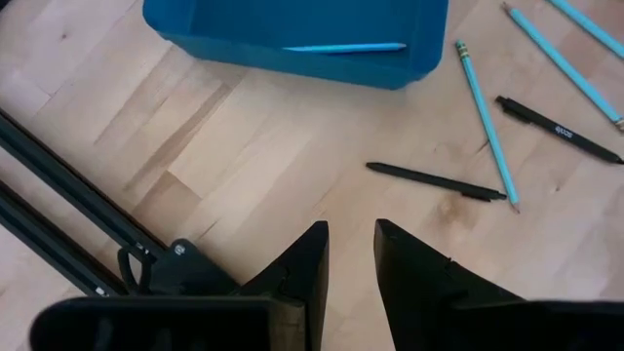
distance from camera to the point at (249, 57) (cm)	30
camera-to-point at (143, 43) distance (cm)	33
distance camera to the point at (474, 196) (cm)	32
